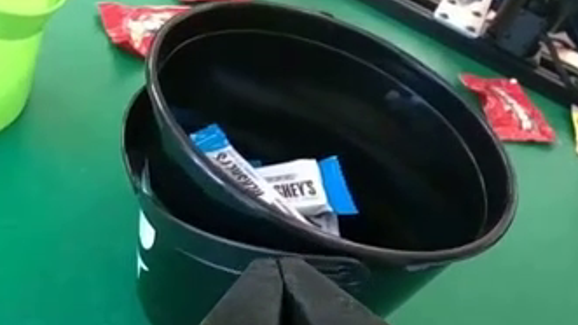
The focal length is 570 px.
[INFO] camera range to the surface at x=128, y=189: 30 cm
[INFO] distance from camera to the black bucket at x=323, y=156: 30 cm
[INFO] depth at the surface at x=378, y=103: 28 cm
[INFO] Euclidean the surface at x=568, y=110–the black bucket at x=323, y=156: 39 cm
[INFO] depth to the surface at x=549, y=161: 50 cm
